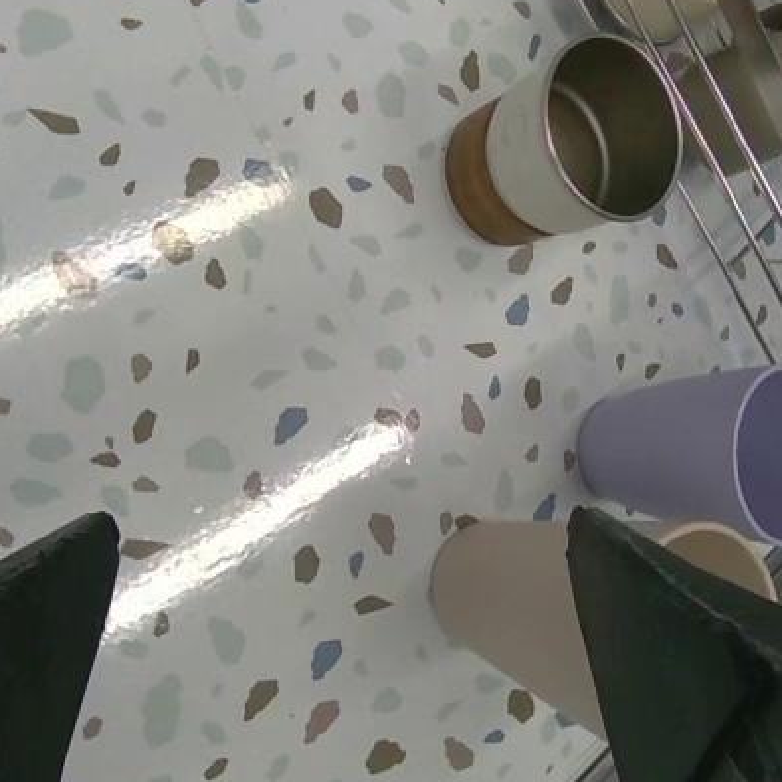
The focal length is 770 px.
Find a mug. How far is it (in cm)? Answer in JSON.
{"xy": [579, 149], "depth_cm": 37.2}
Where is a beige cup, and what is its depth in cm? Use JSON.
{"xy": [503, 602], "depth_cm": 30.1}
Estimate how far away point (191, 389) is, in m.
0.31
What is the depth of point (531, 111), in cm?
30.1
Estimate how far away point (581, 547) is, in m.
0.14
